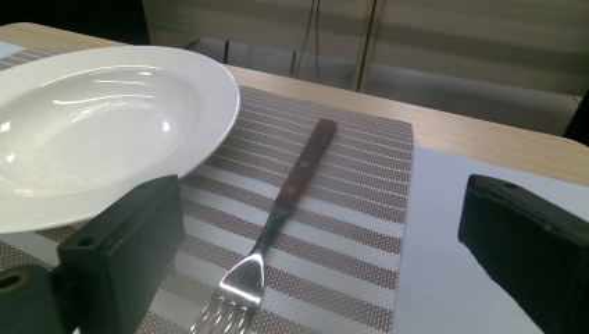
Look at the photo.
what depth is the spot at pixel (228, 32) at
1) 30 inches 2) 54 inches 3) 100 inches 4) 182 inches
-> 2
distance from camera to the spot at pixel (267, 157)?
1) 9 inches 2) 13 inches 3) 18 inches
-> 1
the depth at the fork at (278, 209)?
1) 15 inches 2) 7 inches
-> 2
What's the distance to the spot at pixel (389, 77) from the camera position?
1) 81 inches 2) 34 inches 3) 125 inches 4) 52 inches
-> 4
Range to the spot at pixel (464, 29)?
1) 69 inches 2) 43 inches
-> 2
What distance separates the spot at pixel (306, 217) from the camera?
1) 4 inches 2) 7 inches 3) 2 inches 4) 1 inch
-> 2
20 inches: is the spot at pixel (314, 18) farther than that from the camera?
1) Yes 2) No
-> 1
